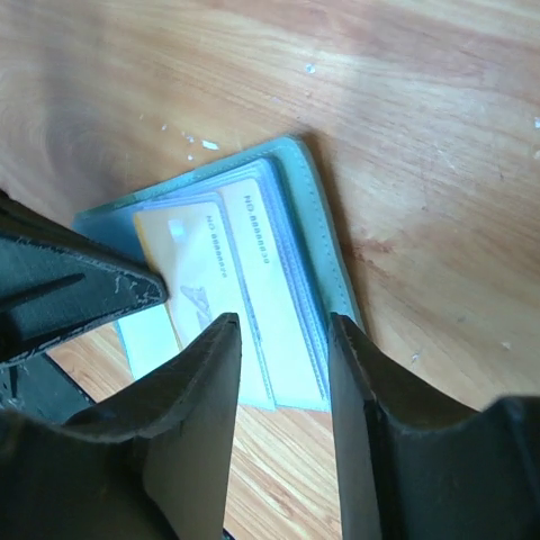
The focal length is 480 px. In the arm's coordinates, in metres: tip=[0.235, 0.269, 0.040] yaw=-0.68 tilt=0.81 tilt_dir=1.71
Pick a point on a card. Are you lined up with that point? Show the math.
Card: at (286, 353)
Spot straight below the gripper: (326, 297)
Gap right in the image ≈ -0.014 m
Gap up in the image ≈ -0.026 m
Image right, in the arm's axes = (cos(yaw), sin(yaw)) = (cos(-0.68), sin(-0.68)) = (0.778, -0.629)
Image up, in the arm's axes = (-sin(yaw), cos(yaw)) = (0.629, 0.778)
Move = gap right × image right + gap up × image up = -0.014 × (0.778, -0.629) + (-0.026) × (0.629, 0.778) = (-0.027, -0.011) m
Goal = tip + move = (0.235, 0.269) + (-0.027, -0.011) = (0.208, 0.258) m
Distance to move = √((-0.027)² + (-0.011)²) = 0.029 m
Lined up (within 0.02 m)? 0.029 ≥ 0.02, so no
